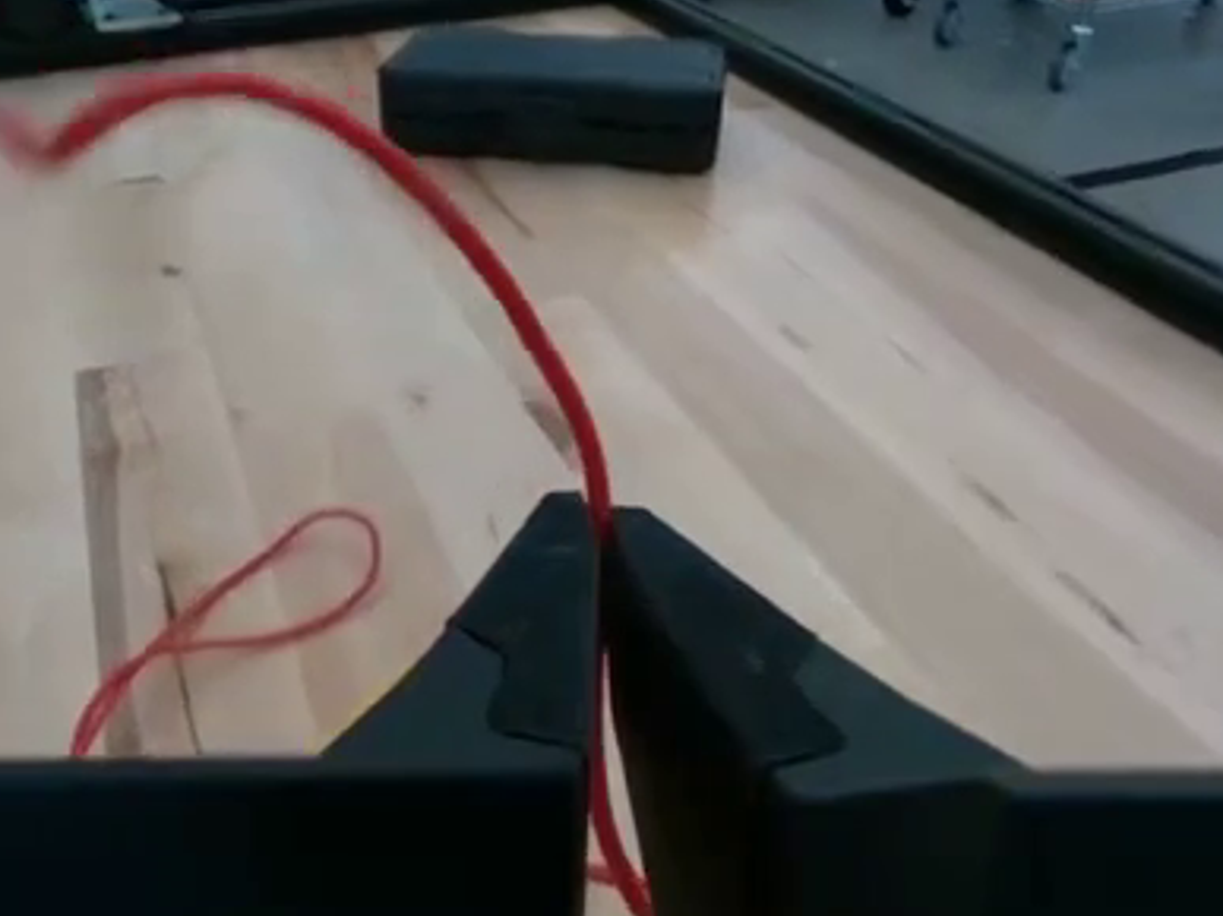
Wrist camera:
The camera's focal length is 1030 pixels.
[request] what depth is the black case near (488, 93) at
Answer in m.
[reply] 0.464 m
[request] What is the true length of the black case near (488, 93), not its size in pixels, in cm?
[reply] 15.6 cm
